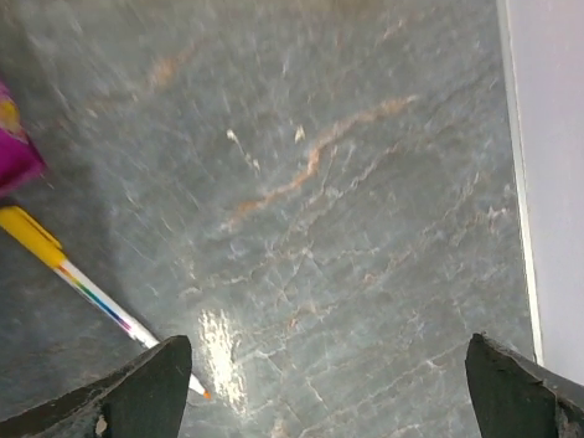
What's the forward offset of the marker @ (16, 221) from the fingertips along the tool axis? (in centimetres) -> about 13.4 cm
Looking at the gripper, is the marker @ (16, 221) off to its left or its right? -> left
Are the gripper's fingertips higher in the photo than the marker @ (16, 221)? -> no
